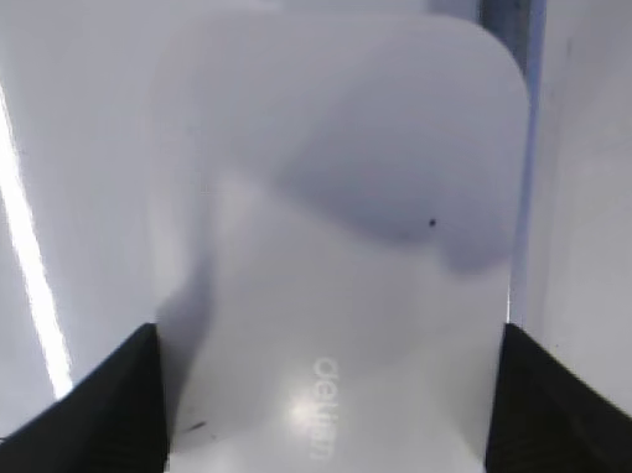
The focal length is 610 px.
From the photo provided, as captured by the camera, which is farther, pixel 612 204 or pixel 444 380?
pixel 612 204

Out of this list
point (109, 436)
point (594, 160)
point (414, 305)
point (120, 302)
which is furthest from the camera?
point (120, 302)

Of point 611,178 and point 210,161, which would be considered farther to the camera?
point 611,178

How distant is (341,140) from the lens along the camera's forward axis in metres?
0.097

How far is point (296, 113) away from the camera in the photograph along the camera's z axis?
0.096 meters

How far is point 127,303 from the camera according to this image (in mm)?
239

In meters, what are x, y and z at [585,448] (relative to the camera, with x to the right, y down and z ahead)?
(0.033, 0.026, 0.075)

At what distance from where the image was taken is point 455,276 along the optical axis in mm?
103

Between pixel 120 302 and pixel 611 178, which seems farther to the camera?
pixel 120 302

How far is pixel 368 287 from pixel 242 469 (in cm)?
4.6

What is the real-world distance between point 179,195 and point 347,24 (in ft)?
0.126

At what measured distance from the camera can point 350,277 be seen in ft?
0.341

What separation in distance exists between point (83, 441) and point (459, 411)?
66mm

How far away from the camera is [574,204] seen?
8.34 inches

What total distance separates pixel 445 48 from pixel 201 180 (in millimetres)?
44

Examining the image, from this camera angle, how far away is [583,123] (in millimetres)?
200

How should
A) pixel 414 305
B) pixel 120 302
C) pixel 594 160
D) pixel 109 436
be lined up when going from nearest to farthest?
pixel 109 436, pixel 414 305, pixel 594 160, pixel 120 302

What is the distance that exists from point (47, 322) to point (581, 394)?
0.702 ft

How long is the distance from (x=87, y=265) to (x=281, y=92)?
0.536 ft

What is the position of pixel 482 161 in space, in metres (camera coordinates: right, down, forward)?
(0.027, -0.012, 0.098)

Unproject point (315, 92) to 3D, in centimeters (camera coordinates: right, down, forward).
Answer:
(0.0, -2.3, 9.5)

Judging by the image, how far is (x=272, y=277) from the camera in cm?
10.5

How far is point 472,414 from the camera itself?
113mm
